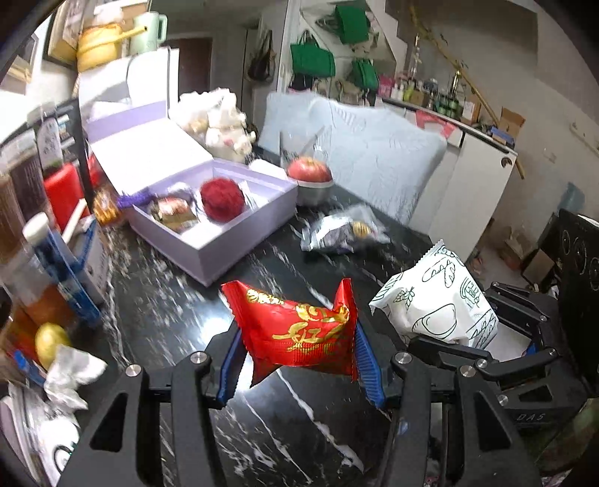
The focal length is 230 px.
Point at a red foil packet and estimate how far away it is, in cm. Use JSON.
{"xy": [281, 332], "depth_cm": 9.0}
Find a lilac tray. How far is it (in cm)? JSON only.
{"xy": [204, 257], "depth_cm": 24.8}
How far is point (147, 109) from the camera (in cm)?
39.1
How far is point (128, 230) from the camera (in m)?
0.329
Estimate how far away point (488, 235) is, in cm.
190.8
